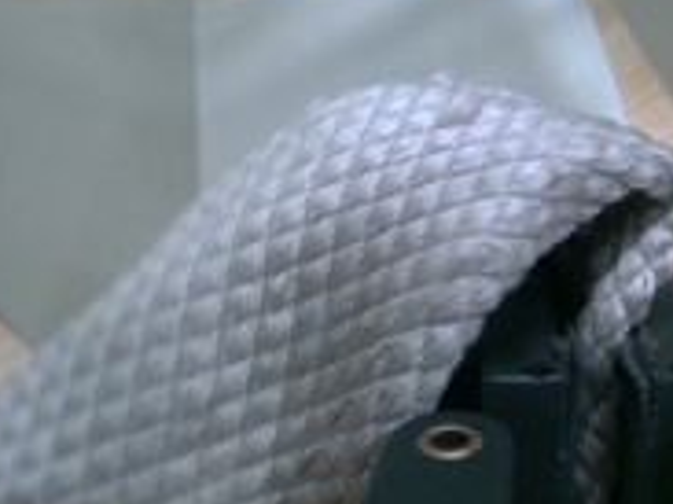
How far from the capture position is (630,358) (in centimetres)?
8.1

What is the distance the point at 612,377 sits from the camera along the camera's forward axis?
0.084m

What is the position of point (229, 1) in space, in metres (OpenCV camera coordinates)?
(-0.022, -0.054, 0.183)

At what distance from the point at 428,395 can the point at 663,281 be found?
0.099 ft

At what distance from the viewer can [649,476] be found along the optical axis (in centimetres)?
7.4

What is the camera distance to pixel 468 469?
0.221ft

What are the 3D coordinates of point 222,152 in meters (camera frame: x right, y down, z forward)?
(-0.021, -0.019, 0.162)

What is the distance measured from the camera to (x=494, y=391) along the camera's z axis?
7.6cm

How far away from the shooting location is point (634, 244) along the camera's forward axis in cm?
8.7

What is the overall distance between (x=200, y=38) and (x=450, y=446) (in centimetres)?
12.8

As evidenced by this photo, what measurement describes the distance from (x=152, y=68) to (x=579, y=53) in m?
0.089

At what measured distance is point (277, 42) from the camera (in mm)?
176

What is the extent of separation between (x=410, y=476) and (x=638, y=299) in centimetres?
3.6

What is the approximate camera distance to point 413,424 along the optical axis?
7.4 centimetres
